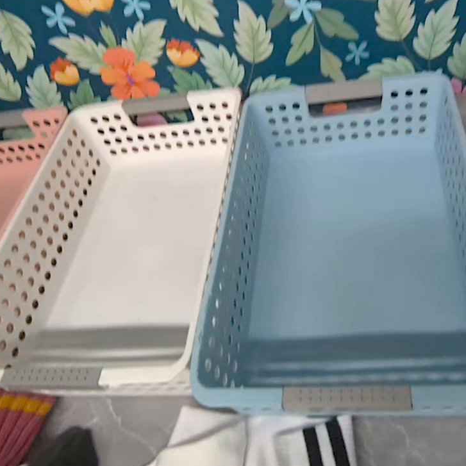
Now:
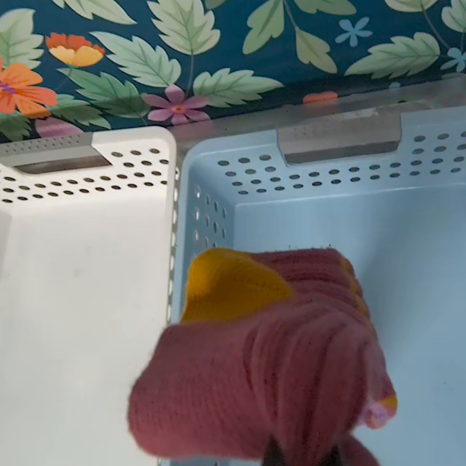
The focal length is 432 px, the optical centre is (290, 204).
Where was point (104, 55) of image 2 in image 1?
[198, 58]
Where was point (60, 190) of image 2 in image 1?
[152, 143]
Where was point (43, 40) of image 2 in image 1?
[165, 43]
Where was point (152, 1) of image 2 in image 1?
[236, 20]
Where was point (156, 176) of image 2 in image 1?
[220, 133]
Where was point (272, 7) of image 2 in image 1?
[307, 30]
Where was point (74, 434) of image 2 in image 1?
[139, 292]
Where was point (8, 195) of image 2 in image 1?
[116, 146]
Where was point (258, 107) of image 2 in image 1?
hidden
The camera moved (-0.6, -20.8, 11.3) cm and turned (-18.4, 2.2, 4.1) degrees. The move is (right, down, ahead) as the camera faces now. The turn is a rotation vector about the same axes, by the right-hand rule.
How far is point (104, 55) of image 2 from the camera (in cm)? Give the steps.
Same point in image 1: (198, 58)
Lens distortion: small, but non-square pixels can throw off triangulation
Depth by eye ≈ 33.1 cm
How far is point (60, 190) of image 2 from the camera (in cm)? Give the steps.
Same point in image 1: (152, 143)
Lens distortion: small
Without the rotation = (152, 143) rotated by (18.4, -2.2, -4.1) degrees = (108, 0)
Parallax in y = 0 − 190 = -190 px
Pixels from centre = 0 − 204 = -204 px
Depth = (focal length × move down − pixels from centre × move ahead) ÷ parallax = (432 × (-20.8) − (-204) × 11.3) ÷ (-190) = (-8985.6 − (-2305.2)) ÷ (-190) = -6680.4 ÷ (-190) = 35.2 cm
